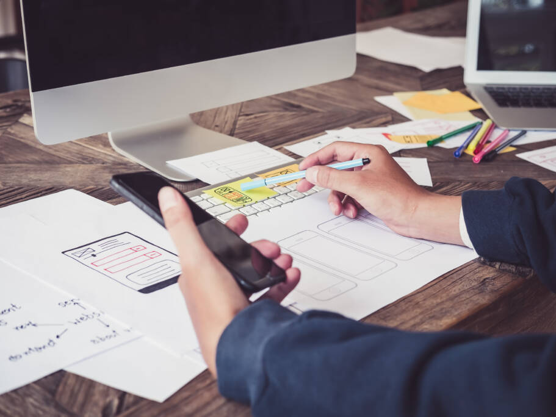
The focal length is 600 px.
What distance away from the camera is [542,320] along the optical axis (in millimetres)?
788

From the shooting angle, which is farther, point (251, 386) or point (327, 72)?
point (327, 72)

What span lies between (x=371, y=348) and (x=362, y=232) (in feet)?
1.07

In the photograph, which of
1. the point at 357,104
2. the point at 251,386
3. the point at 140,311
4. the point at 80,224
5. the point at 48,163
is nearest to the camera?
the point at 251,386

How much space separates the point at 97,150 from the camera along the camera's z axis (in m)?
1.03

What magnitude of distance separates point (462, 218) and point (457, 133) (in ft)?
1.35

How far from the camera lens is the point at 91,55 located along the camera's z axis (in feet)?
2.64

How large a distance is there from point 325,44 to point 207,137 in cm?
28

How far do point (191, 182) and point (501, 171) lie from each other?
1.61ft

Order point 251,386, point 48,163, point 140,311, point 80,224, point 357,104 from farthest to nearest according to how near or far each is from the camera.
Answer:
1. point 357,104
2. point 48,163
3. point 80,224
4. point 140,311
5. point 251,386

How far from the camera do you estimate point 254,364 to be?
46 centimetres

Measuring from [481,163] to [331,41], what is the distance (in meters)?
0.35

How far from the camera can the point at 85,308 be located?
1.92 feet

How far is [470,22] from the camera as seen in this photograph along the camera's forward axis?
131cm

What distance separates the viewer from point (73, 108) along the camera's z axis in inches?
31.7

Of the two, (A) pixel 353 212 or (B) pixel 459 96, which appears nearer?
(A) pixel 353 212

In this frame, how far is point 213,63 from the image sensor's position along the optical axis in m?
0.95

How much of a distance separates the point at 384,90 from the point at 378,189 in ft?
2.14

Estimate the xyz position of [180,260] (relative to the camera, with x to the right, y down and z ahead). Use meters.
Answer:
(-0.08, 0.04, 0.51)

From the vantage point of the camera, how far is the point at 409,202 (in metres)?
0.75

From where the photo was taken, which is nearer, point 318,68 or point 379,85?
point 318,68

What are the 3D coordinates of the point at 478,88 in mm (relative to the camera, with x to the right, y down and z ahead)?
(434, -259, 1300)

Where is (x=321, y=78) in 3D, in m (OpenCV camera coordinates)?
(0.08, -0.24, 1.13)
